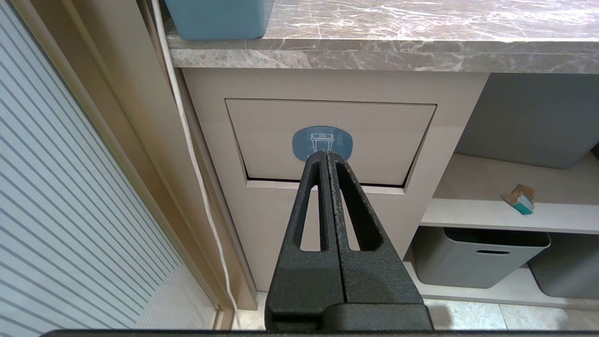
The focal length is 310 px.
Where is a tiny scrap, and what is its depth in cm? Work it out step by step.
Position in the image: (518, 199)
Endpoints: (513, 190), (534, 206)
Apparent size = sqrt((534 - 513)**2 + (206 - 190)**2) = 26 px
Actual size ~ 5.7 cm
Distance from the camera = focal length * actual size / apparent size = 310 * 5.7 / 26 = 68.0 cm
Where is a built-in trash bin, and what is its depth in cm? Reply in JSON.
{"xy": [464, 256], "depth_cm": 79.0}
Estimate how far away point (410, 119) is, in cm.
44.2
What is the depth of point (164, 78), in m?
0.362
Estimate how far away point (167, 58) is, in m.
0.341
